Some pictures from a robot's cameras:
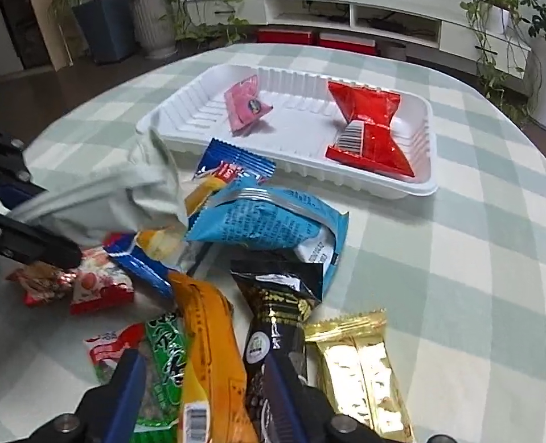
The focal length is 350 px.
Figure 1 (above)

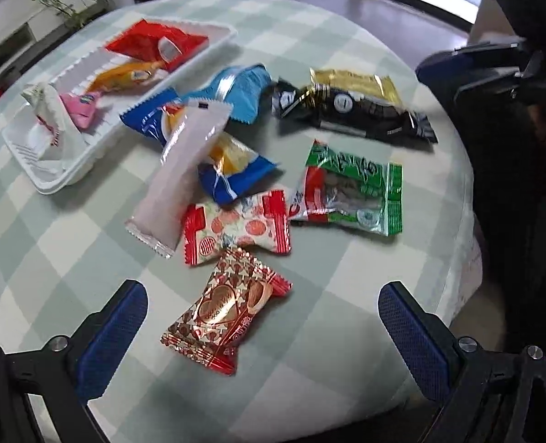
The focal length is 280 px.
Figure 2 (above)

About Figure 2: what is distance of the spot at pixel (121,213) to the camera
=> 8.3 inches
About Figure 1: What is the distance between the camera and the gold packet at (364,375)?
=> 6.1 inches
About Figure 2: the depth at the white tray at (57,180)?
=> 7.3 inches
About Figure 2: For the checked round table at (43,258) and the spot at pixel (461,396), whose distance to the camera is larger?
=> The checked round table at (43,258)
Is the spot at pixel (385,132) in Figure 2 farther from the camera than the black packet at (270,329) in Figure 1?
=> Yes
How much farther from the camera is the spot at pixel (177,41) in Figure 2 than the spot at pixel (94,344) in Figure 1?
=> 4.3 inches
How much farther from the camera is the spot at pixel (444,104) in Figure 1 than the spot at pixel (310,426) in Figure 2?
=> 11.1 inches
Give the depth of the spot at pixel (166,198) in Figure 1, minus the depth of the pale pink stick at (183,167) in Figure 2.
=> -1.7 inches
